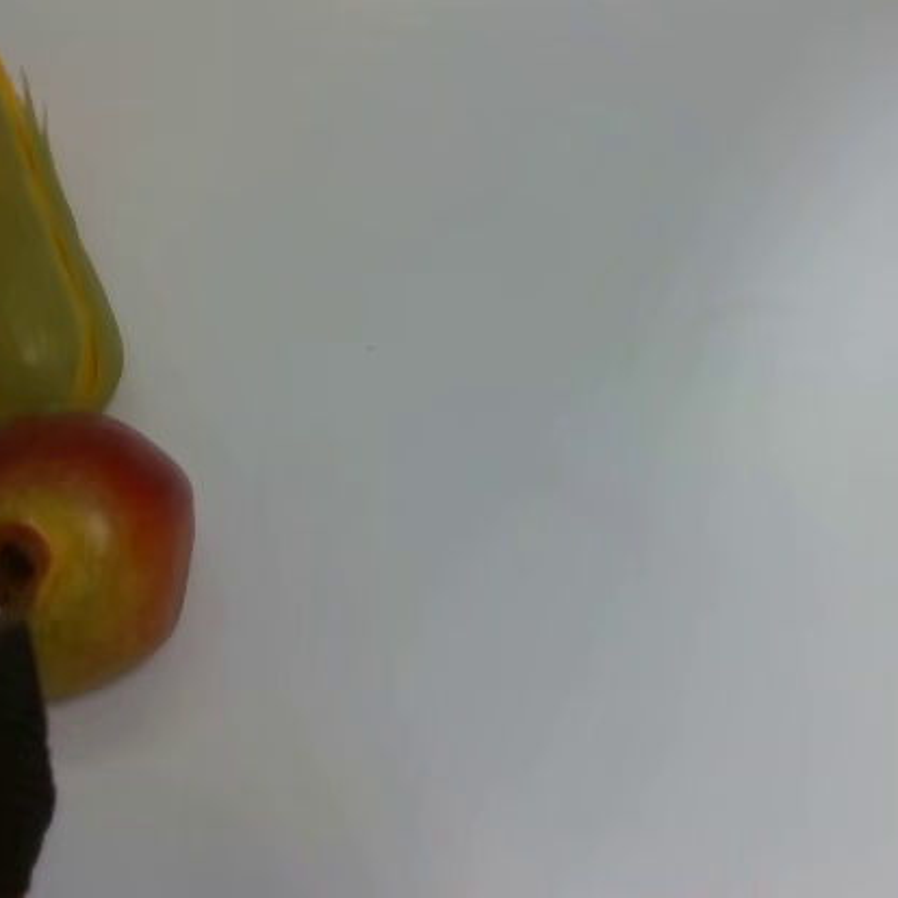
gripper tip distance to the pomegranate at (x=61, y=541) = 251 mm
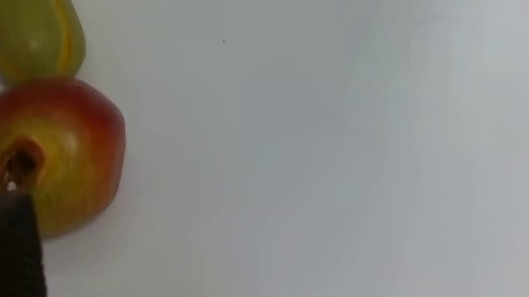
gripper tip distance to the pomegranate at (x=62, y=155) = 250 mm
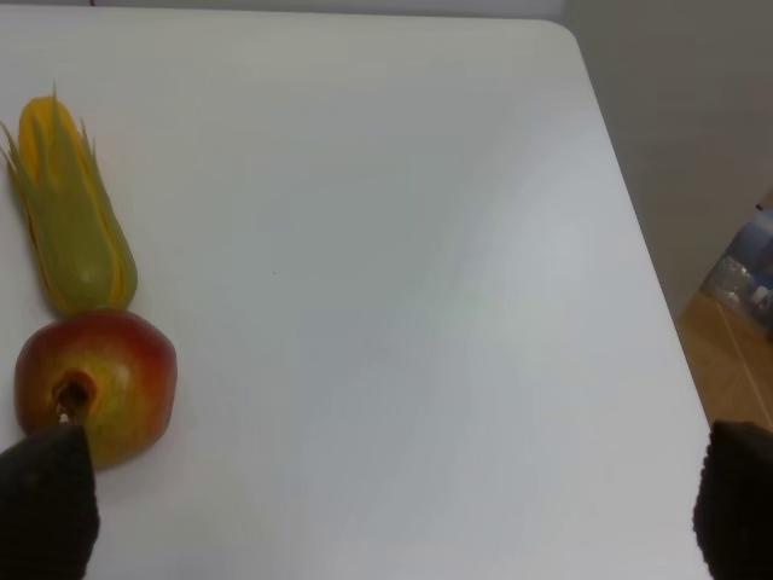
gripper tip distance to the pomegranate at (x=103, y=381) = 251 mm
